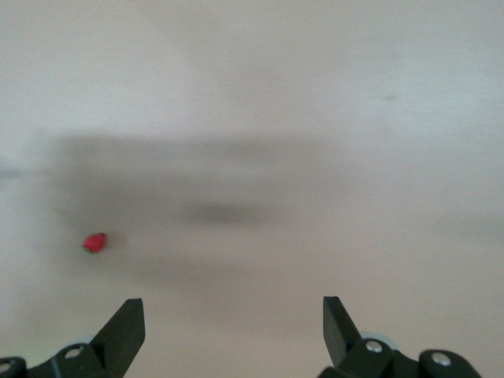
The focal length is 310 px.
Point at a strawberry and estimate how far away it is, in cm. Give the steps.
Pixel: (94, 243)
Edges: (83, 242), (105, 242)
Apparent size = 105 - 83 = 22 px
True size: about 3.5 cm
Distance = focal length * true size / apparent size = 310 * 3.5 / 22 = 49.3 cm
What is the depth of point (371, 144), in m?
0.39
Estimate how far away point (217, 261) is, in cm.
48.2
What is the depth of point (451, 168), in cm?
37.6
